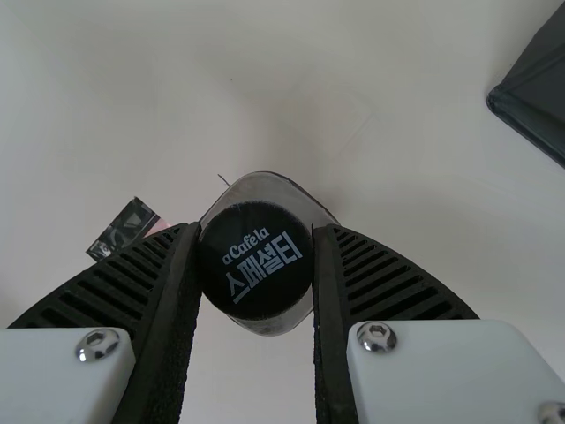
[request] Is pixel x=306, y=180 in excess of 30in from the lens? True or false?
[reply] false
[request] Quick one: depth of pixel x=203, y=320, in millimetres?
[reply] about 271mm
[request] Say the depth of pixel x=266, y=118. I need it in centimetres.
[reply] about 27.9cm
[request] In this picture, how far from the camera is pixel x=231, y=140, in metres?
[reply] about 0.279m
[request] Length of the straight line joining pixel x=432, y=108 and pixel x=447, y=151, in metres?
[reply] about 0.037m
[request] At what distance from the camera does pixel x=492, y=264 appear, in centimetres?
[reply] about 26.9cm
